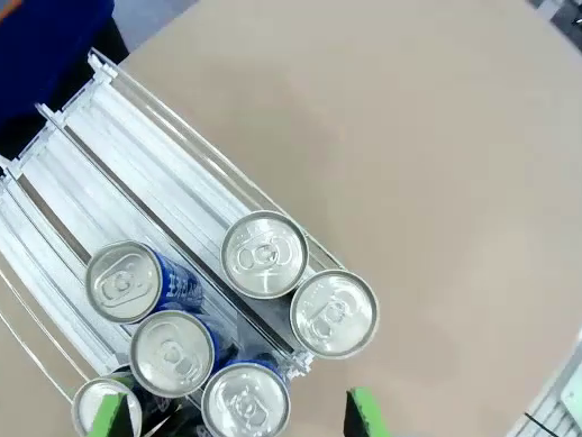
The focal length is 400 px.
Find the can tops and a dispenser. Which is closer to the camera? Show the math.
Can tops: at (172, 352), depth ≈ 23.3 cm
Dispenser: at (92, 147), depth ≈ 39.6 cm
Depths: 23.3 < 39.6
Answer: can tops
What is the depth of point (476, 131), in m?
0.37
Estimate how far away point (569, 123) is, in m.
0.36
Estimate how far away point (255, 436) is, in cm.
22.5
